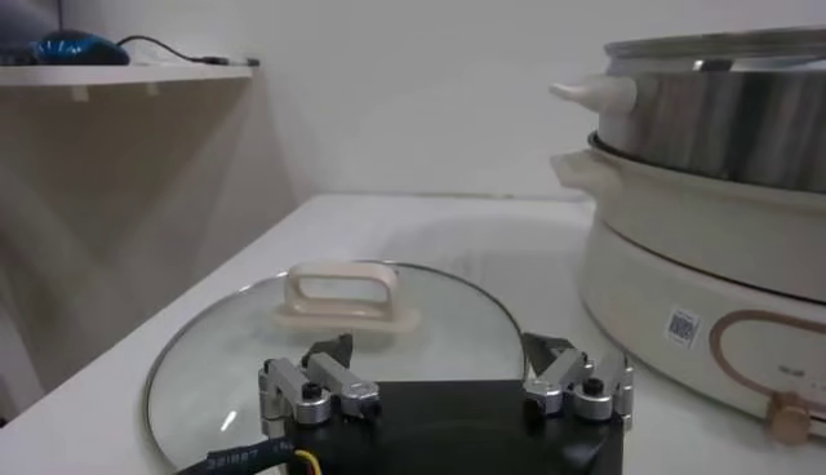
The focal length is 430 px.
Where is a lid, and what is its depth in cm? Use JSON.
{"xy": [434, 331], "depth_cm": 35.8}
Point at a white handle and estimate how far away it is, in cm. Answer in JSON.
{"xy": [600, 93], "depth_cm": 28.5}
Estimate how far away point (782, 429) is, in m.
0.236
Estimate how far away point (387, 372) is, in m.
0.313
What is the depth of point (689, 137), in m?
0.243
